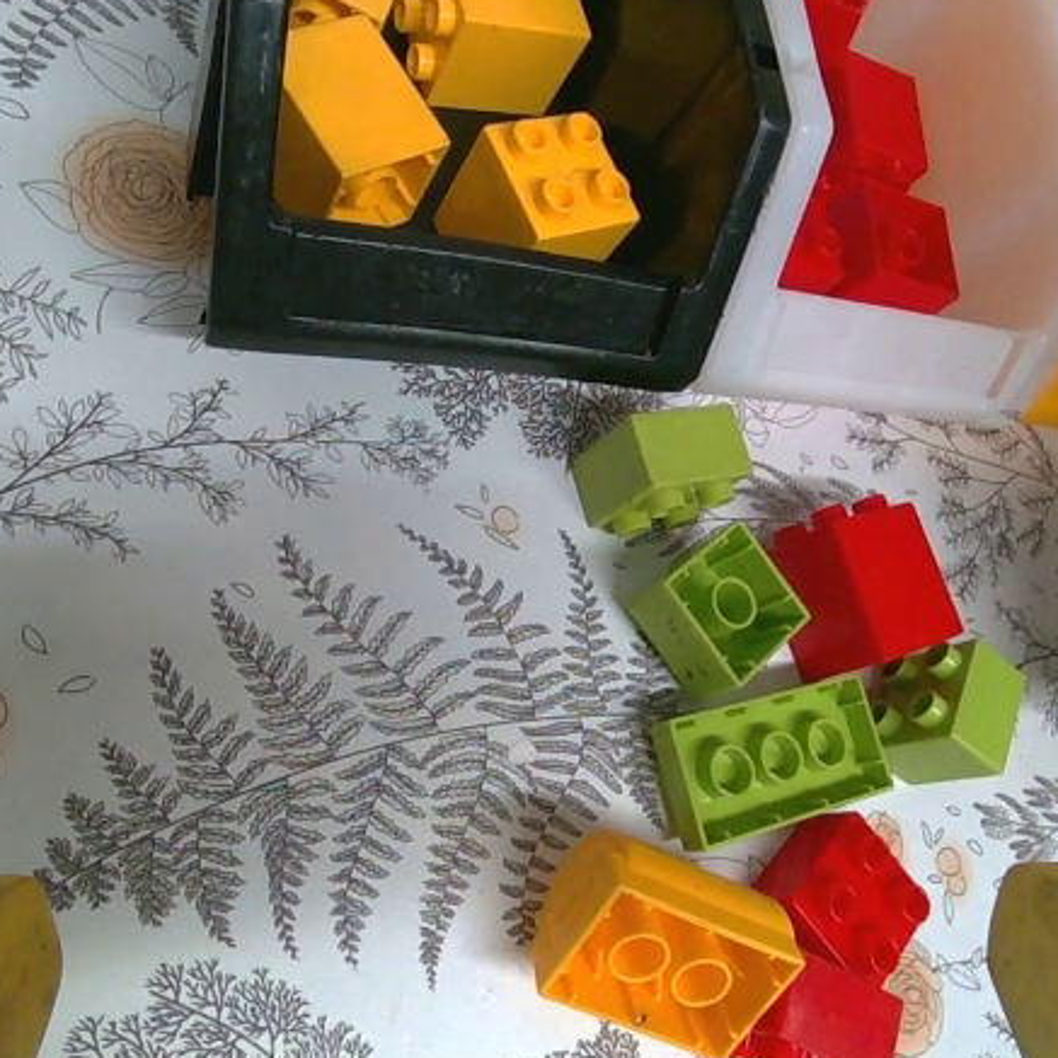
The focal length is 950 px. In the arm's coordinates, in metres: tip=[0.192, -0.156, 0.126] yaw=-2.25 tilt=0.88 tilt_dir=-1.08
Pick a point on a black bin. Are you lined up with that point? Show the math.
Black bin: pixel (676, 76)
Where the gripper would land if it went straight down: (281, 910)
Gap right in the picture ≈ 0.072 m
Gap up in the picture ≈ 0.193 m
Picture right, in the arm's axes = (cos(yaw), sin(yaw)) = (cos(-2.25), sin(-2.25)) = (-0.628, -0.778)
Picture up, in the arm's axes = (-sin(yaw), cos(yaw)) = (0.778, -0.628)
Move = gap right × picture right + gap up × picture up = 0.072 × (-0.628, -0.778) + 0.193 × (0.778, -0.628) = (0.105, -0.177) m
Target = tip + move = (0.192, -0.156) + (0.105, -0.177) = (0.297, -0.333) m
Length of the move = √(0.105² + (-0.177)²) = 0.206 m
Lined up (within 0.02 m)? 0.206 ≥ 0.02, so no
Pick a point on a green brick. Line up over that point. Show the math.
Green brick: pixel (768, 761)
Where the gripper would land if it went straight down: (281, 910)
Gap right in the picture ≈ 0.120 m
Gap up in the picture ≈ 0.034 m
Picture right, in the arm's axes = (cos(yaw), sin(yaw)) = (cos(-2.25), sin(-2.25)) = (-0.628, -0.778)
Picture up, in the arm's axes = (-sin(yaw), cos(yaw)) = (0.778, -0.628)
Move = gap right × picture right + gap up × picture up = 0.120 × (-0.628, -0.778) + 0.034 × (0.778, -0.628) = (-0.049, -0.115) m
Target = tip + move = (0.192, -0.156) + (-0.049, -0.115) = (0.143, -0.271) m
Length of the move = √((-0.049)² + (-0.115)²) = 0.125 m
Lined up already (within 0.02 m)? 0.125 ≥ 0.02, so no
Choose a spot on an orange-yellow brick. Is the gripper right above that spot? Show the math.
Orange-yellow brick: pixel (654, 943)
Where the gripper would land if it went straight down: (281, 910)
Gap right in the picture ≈ 0.073 m
Gap up in the picture ≈ -0.008 m
Picture right, in the arm's axes = (cos(yaw), sin(yaw)) = (cos(-2.25), sin(-2.25)) = (-0.628, -0.778)
Picture up, in the arm's axes = (-sin(yaw), cos(yaw)) = (0.778, -0.628)
Move = gap right × picture right + gap up × picture up = 0.073 × (-0.628, -0.778) + (-0.008) × (0.778, -0.628) = (-0.052, -0.052) m
Target = tip + move = (0.192, -0.156) + (-0.052, -0.052) = (0.140, -0.208) m
Length of the move = √((-0.052)² + (-0.052)²) = 0.074 m
Lined up (within 0.02 m)? 0.074 ≥ 0.02, so no
